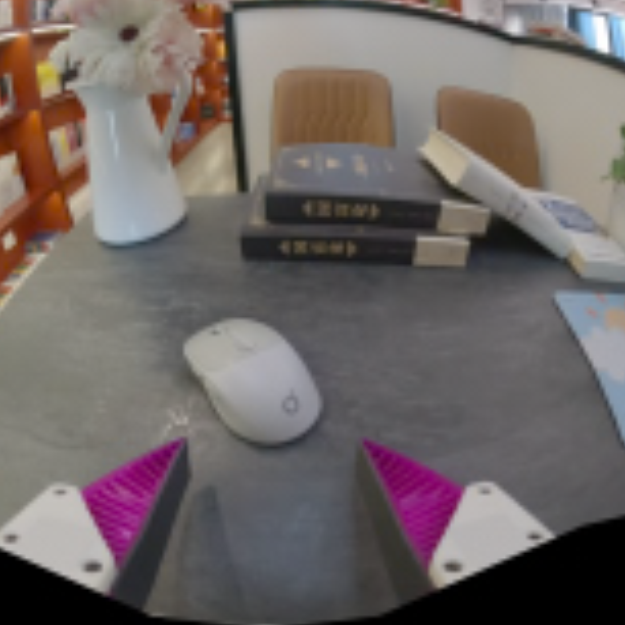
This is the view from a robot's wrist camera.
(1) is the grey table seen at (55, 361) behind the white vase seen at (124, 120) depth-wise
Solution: no
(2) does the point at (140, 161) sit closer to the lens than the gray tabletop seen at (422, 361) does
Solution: no
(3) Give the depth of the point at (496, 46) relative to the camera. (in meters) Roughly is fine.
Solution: 0.95 m
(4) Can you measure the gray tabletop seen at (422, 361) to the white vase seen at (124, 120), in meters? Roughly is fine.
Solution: 0.38 m
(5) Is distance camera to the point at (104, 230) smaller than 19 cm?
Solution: no
